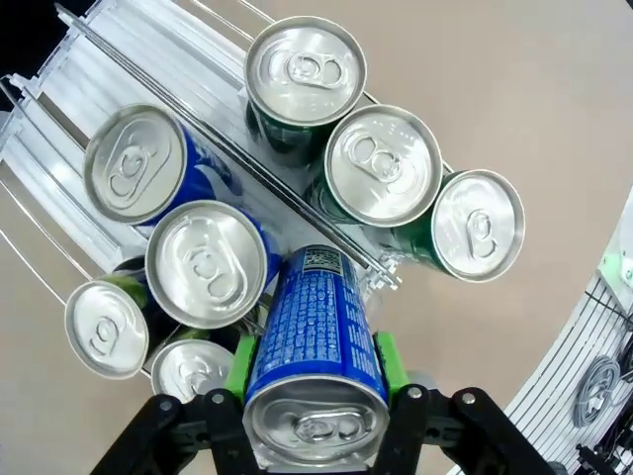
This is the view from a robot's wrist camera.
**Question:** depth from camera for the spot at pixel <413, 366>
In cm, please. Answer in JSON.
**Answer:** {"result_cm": 30.8}

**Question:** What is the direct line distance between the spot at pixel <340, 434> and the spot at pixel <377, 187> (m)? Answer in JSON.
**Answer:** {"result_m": 0.097}

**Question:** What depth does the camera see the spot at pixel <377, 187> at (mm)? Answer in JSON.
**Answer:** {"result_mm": 147}

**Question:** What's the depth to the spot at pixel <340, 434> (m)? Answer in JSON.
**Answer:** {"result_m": 0.102}

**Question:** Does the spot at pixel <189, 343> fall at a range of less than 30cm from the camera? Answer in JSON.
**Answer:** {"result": true}

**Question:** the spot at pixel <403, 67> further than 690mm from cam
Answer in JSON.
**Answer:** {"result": false}

